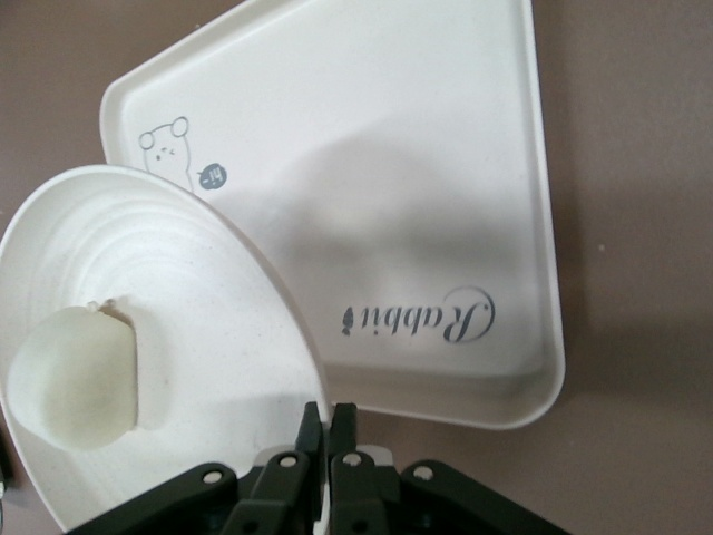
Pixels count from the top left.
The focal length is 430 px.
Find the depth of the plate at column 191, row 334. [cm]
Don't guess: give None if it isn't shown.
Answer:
18.7
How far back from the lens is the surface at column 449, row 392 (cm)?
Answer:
21.5
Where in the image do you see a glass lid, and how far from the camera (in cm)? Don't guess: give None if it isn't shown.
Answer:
None
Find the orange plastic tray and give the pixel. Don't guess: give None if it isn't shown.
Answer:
None
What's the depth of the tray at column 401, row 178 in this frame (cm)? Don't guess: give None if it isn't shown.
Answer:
20.9
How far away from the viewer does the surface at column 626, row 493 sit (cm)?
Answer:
18.2
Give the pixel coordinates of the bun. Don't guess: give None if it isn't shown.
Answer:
column 74, row 377
